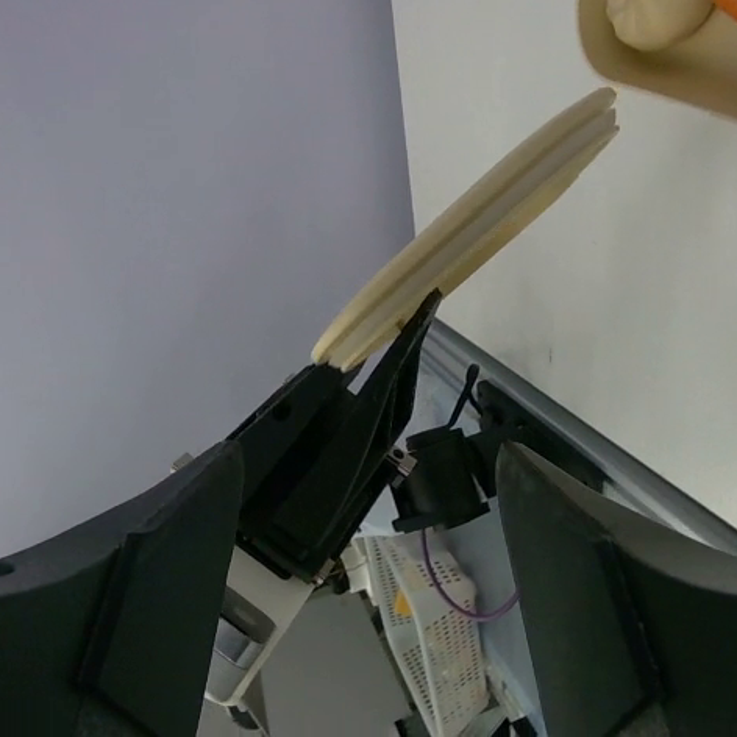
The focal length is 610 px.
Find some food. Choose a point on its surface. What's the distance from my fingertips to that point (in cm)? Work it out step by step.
Where the fingertips would meet: at (368, 448), depth: about 14.9 cm
Food: at (653, 17), depth: about 28.8 cm
Ahead = object depth - fingertip depth = 28.8 - 14.9 = 13.9 cm
Right of the fingertips: about 13.4 cm
Down from the fingertips: about -18.7 cm
Straight-line distance = sqrt(ahead^2 + right^2 + down^2) = sqrt(13.9^2 + 13.4^2 + (-18.7)^2) = 26.9 cm
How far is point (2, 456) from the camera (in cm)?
73.1
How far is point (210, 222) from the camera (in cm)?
70.8
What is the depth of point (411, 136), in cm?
68.8
